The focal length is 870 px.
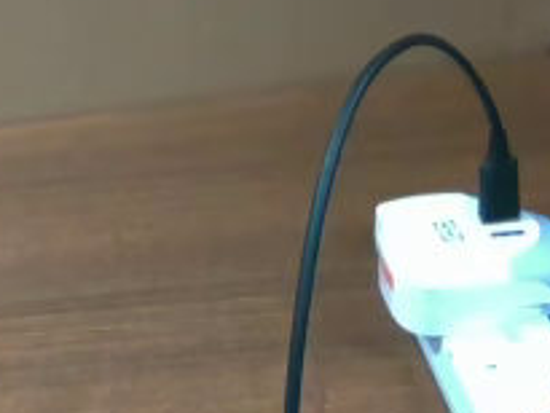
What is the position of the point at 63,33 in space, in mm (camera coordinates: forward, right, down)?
(585, -147, -120)

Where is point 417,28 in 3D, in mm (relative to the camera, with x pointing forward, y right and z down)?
(633, 97, -126)

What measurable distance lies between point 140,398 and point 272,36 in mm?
323

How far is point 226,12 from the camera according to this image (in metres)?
0.600

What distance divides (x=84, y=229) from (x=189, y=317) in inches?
4.10

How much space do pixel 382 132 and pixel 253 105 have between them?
9.4 cm

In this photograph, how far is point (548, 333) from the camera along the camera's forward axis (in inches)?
14.03

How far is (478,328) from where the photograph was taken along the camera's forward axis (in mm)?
356

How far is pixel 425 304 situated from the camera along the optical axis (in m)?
0.352

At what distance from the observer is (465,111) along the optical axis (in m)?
0.583

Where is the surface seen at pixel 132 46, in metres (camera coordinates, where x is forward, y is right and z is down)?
(0.601, -0.100, -0.112)

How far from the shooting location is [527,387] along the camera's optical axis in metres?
0.335

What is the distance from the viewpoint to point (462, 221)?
0.371m

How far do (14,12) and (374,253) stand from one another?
29.7 centimetres

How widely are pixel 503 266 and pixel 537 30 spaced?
349 millimetres

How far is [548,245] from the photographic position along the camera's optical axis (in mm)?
357

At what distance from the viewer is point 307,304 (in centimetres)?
39.9
